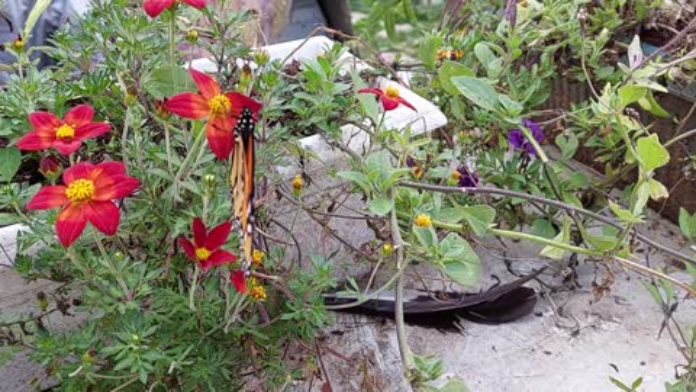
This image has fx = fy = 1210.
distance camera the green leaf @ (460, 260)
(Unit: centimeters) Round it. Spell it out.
forty-four centimetres
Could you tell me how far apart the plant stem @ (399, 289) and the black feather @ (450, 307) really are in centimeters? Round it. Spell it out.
ten centimetres
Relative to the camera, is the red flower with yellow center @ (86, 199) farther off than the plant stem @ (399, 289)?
no
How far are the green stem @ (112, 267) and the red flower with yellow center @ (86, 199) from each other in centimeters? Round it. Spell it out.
four centimetres
